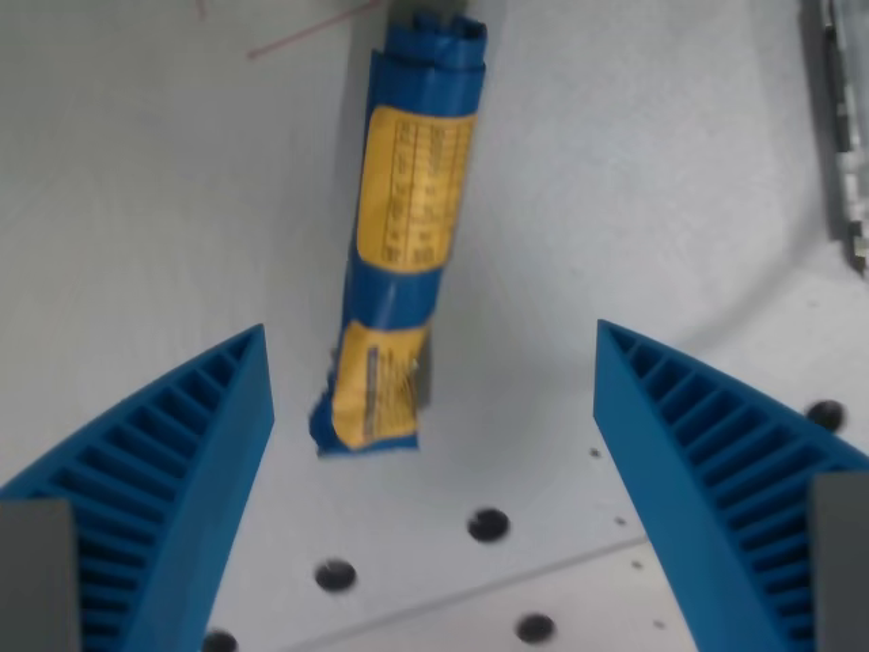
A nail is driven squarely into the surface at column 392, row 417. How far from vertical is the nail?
26°
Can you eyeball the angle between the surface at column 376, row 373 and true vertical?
83°
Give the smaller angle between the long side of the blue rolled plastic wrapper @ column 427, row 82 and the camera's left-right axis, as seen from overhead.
81°
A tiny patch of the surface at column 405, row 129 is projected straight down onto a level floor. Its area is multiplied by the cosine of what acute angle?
23°
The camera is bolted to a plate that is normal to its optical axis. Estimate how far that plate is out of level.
25°
